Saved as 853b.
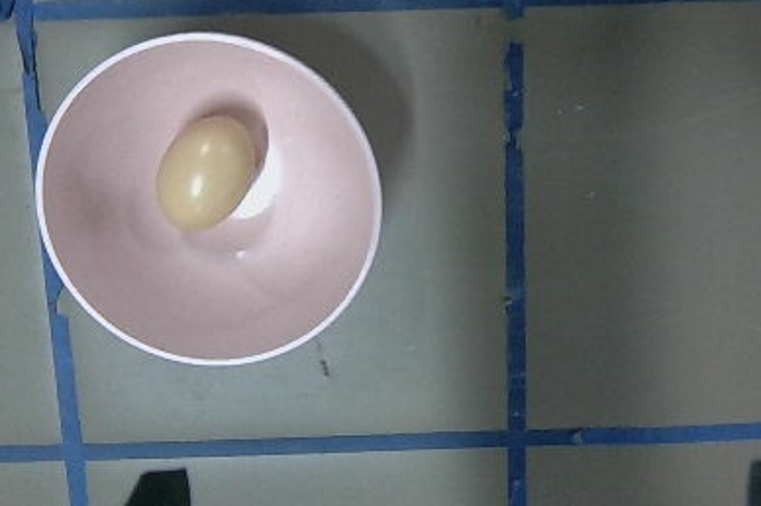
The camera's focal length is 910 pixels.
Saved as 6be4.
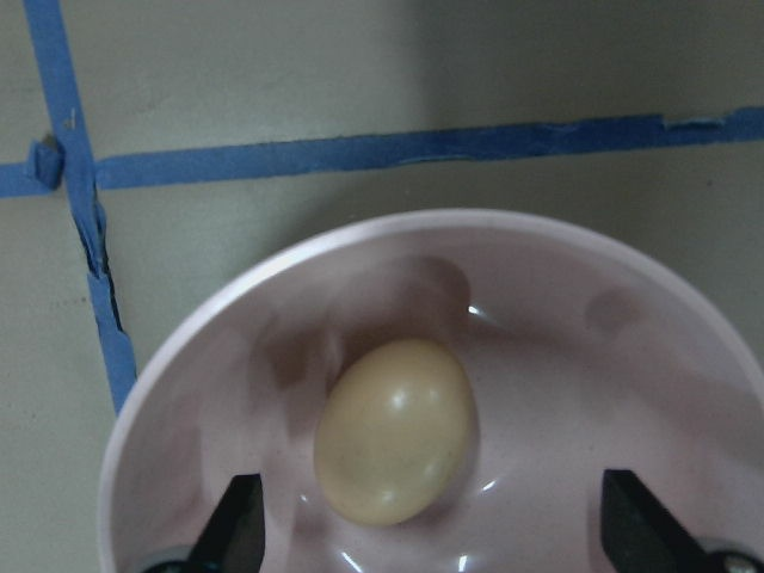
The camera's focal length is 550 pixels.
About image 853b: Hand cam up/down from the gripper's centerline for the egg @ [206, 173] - up
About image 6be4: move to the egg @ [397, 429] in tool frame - left by 0.01 m, up by 0.02 m, back by 0.01 m
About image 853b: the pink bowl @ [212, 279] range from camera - 0.45 m
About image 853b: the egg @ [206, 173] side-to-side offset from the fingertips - left by 0.10 m
